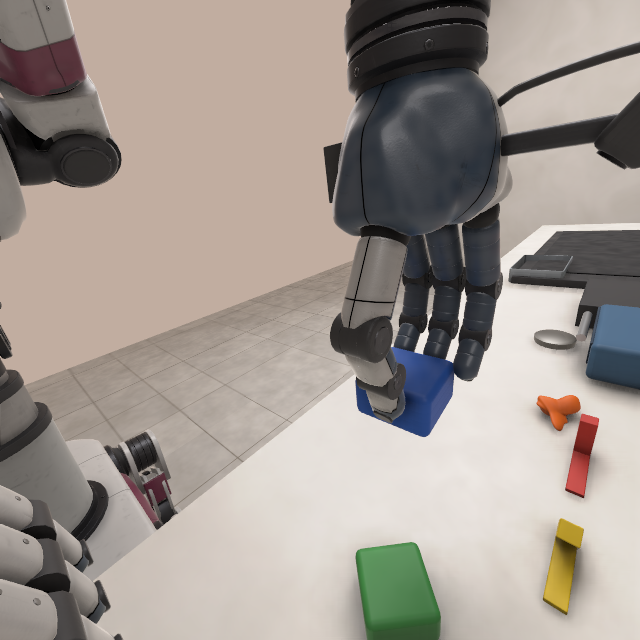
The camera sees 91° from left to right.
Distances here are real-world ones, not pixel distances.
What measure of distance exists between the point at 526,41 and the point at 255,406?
340.0 centimetres

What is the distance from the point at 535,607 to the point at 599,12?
3516 millimetres

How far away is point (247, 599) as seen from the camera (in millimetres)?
245

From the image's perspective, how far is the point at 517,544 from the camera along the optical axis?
0.258m

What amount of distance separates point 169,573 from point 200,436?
1.426 metres

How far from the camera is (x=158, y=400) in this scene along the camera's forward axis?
1.918m

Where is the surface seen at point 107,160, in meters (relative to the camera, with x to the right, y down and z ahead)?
(-0.306, -0.230, 0.447)

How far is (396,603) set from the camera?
8.15 inches

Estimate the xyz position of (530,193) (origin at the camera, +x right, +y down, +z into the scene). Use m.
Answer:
(1.870, -1.124, 2.759)

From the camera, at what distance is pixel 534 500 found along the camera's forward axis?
290mm

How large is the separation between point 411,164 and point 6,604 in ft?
0.552

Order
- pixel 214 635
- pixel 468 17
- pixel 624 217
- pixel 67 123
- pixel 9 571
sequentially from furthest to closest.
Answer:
pixel 624 217 → pixel 67 123 → pixel 214 635 → pixel 468 17 → pixel 9 571

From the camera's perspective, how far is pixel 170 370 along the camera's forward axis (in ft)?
7.442

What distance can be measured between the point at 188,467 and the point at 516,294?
143.2 cm

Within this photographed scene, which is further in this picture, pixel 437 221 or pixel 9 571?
pixel 437 221

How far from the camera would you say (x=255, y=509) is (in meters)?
0.316

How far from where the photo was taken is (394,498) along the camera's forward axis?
0.309 metres

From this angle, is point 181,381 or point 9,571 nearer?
point 9,571

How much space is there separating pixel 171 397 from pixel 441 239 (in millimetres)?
2079

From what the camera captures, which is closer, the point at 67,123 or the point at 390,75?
the point at 390,75

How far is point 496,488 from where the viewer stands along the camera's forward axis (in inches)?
12.03

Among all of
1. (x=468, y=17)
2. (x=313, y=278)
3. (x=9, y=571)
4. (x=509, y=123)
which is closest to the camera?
(x=9, y=571)

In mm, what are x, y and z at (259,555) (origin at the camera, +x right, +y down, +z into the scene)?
(-53, 208, 275)
